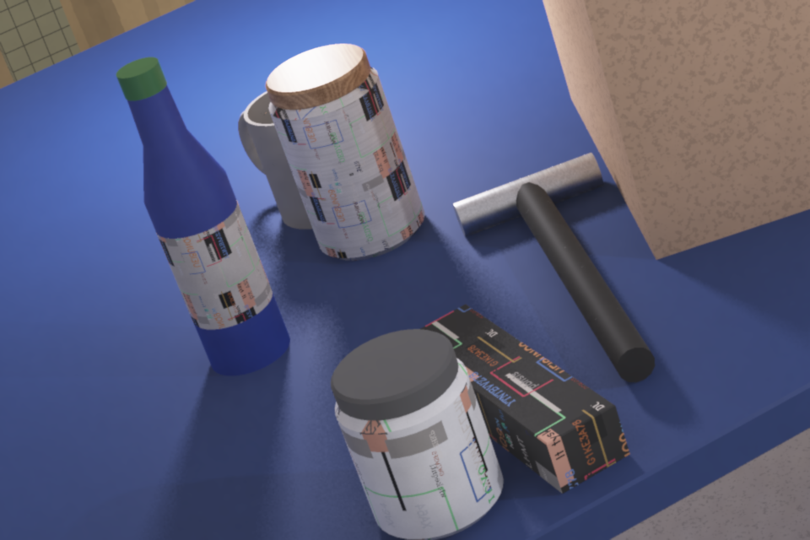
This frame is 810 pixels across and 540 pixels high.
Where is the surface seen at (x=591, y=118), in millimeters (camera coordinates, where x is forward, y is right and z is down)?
(1516, 142, -115)

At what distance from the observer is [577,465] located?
1169 mm

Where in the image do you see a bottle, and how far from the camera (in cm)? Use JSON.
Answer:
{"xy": [202, 232], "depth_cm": 135.5}

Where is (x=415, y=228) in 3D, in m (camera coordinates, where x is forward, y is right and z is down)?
(1.507, 0.008, -0.032)

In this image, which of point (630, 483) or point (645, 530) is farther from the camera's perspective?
point (645, 530)

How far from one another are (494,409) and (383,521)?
9.9 centimetres

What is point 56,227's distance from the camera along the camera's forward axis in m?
1.731

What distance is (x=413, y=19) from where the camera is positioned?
1902 millimetres

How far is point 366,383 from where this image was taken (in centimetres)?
114.1

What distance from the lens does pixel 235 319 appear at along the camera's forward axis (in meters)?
1.387

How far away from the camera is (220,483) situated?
1294mm

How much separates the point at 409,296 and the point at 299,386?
116mm

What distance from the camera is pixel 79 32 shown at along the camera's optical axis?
14.504 feet

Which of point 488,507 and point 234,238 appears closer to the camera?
point 488,507

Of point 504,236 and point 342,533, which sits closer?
point 342,533

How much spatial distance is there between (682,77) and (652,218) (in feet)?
0.339

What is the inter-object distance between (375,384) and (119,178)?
2.309ft

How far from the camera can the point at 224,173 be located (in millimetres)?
1367
